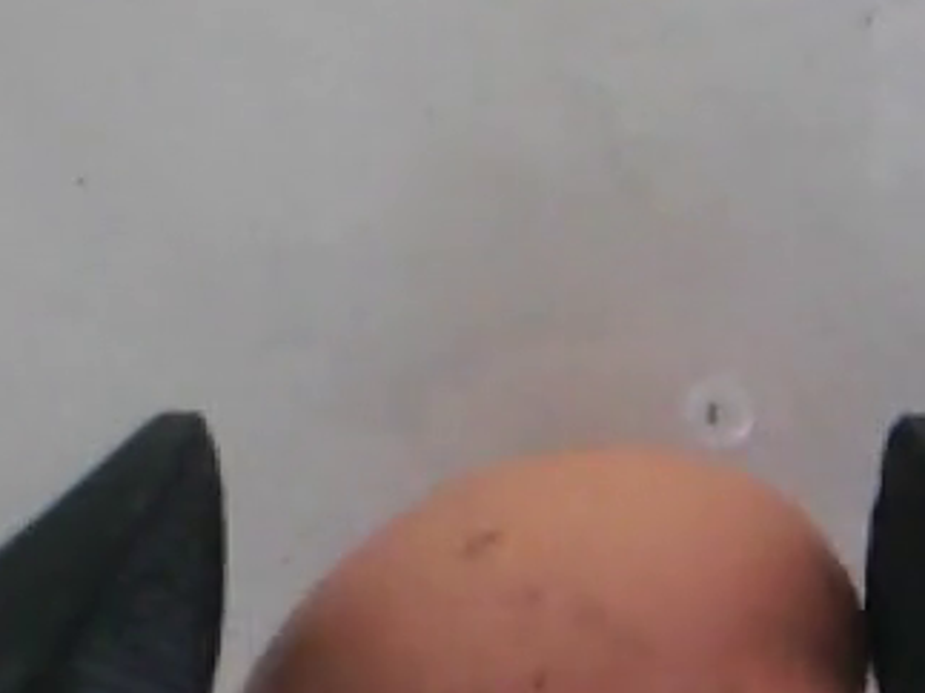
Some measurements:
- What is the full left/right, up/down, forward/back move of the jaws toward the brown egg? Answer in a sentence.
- I'd say 2 mm to the right, 0 mm down and 19 mm back.
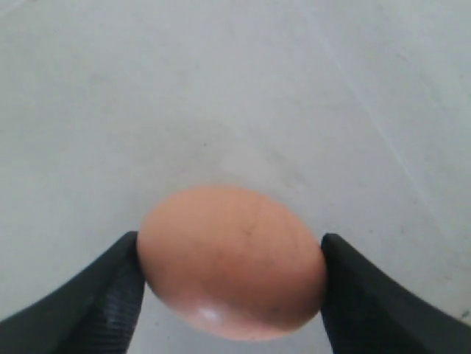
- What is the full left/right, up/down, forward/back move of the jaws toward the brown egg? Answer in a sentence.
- I'd say 1 mm to the left, 16 mm up and 22 mm back.
